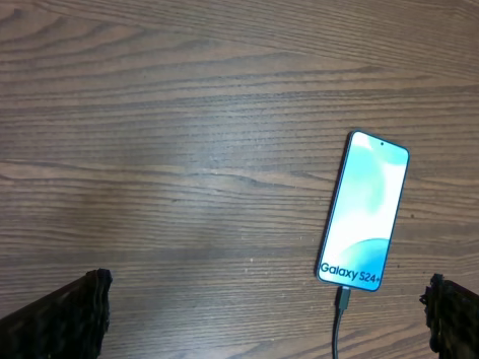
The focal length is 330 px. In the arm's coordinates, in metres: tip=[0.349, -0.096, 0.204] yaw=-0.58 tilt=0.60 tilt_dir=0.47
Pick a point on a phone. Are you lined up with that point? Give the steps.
Phone: pixel (362, 213)
Going straight down, the gripper lands at: (196, 225)
Error right in the picture ≈ 0.165 m
Error up in the picture ≈ 0.011 m
Picture right, in the arm's axes = (cos(yaw), sin(yaw)) = (cos(-0.58), sin(-0.58)) = (0.836, -0.548)
Picture up, in the arm's axes = (-sin(yaw), cos(yaw)) = (0.548, 0.836)
Move = error right × picture right + error up × picture up = 0.165 × (0.836, -0.548) + 0.011 × (0.548, 0.836) = (0.144, -0.081) m
Target = tip + move = (0.349, -0.096) + (0.144, -0.081) = (0.493, -0.177) m
Distance to move = √(0.144² + (-0.081)²) = 0.165 m
Lined up (within 0.02 m)? 0.165 ≥ 0.02, so no
